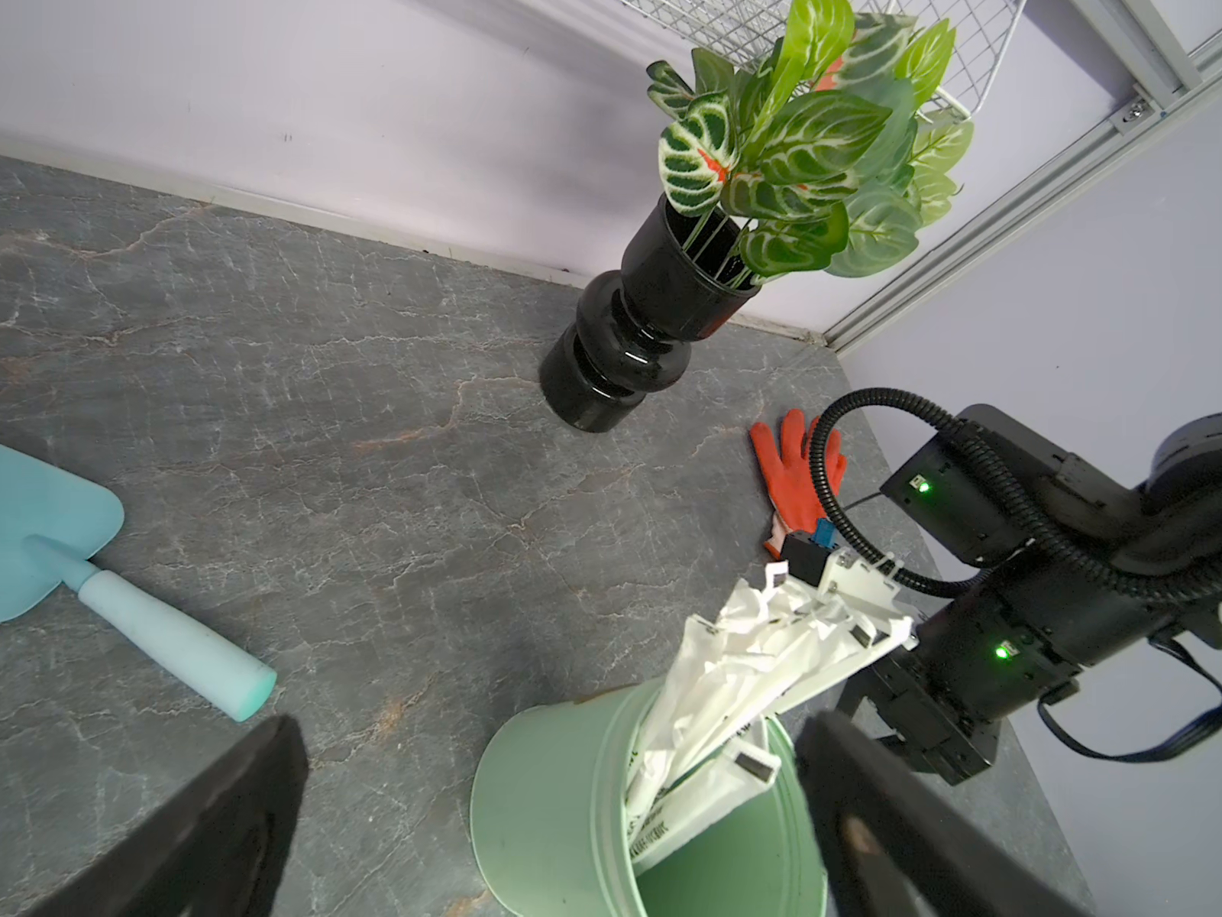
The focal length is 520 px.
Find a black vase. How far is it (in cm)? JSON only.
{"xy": [650, 307], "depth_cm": 35.3}
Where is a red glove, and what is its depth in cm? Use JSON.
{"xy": [782, 466], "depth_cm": 56.5}
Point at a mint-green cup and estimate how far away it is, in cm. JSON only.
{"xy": [547, 813], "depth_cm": 22.6}
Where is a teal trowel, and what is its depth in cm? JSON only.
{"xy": [3, 523], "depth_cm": 25.5}
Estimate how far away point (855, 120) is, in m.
0.235
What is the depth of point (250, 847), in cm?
8.2
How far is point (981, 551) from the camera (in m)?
0.270
